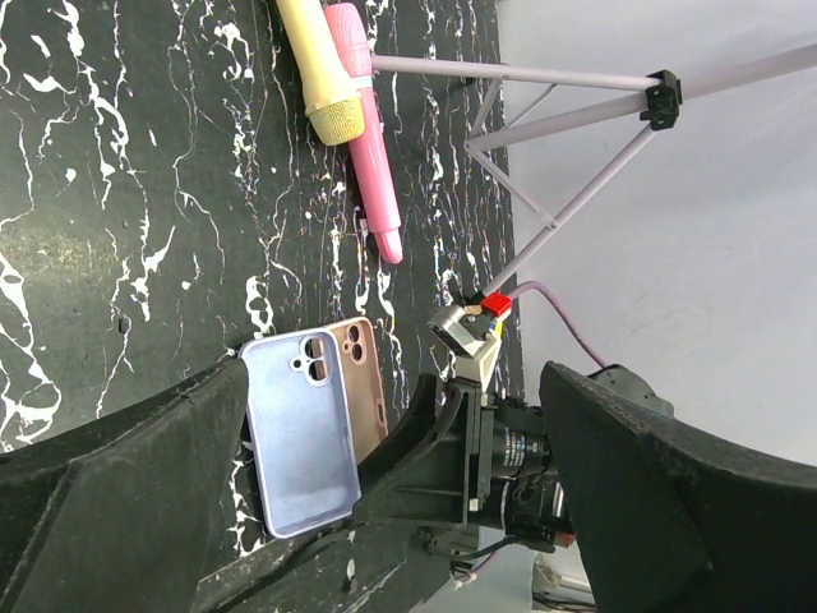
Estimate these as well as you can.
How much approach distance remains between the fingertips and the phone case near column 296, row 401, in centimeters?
12.0 cm along the approach axis.
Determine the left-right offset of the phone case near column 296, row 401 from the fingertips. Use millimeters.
81 mm left, roughly.
